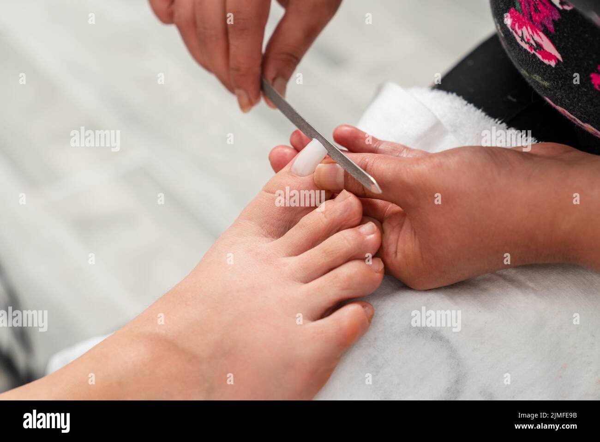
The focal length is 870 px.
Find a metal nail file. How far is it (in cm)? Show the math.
Pixel: (319, 137)
Endpoints: (260, 81), (380, 192)
Size in pixels = √((380 − 260)² + (192 − 81)²) = 163 px
Physical size ≈ 7.6 cm
Distance from the camera = focal length × physical size ÷ size in pixels = 870 × 7.6 ÷ 163 = 40.6 cm
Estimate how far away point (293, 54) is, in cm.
46.8
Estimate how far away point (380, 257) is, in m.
0.406
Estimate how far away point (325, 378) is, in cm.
37.4
